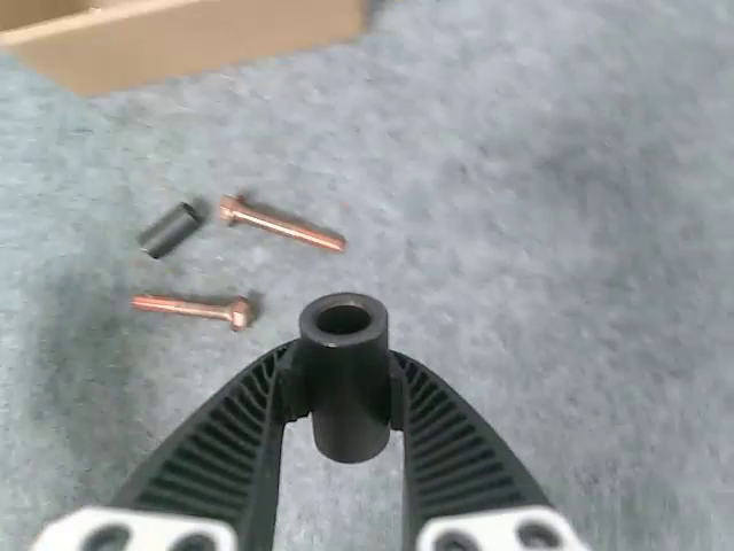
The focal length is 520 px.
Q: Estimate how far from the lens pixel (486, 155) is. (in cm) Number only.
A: 30.3
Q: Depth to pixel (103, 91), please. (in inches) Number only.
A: 12.9
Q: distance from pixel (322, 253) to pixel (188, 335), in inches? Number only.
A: 3.7
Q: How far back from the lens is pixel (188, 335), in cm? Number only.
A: 31.2
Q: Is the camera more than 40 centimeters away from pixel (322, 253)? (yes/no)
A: No.
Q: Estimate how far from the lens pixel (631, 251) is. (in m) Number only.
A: 0.291
